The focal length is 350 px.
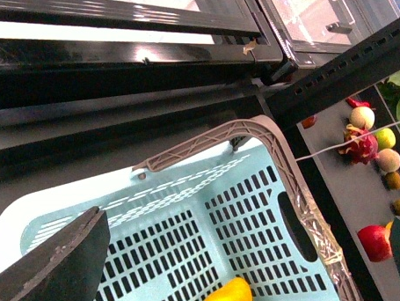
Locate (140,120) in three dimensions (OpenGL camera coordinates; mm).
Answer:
(-90, 45, -541)

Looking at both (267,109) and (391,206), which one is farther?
(391,206)

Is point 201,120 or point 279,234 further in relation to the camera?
point 201,120

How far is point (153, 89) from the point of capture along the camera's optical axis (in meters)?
0.547

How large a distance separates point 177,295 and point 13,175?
0.281 meters

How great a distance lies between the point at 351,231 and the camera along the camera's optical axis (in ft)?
2.614

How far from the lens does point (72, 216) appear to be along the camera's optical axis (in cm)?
30.0

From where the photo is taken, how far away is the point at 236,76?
0.684 m

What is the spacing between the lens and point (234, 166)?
543 mm

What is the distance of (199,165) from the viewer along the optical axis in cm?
39.2

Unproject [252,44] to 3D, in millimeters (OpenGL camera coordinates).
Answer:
(95, 190, -627)

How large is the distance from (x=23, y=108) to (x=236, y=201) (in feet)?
1.067

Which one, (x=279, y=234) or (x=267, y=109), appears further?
(x=267, y=109)

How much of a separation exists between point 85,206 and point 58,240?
0.225 metres

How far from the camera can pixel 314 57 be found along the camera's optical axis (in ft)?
2.726

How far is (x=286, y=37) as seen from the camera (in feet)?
2.500

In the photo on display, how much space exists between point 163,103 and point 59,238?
50.5 cm
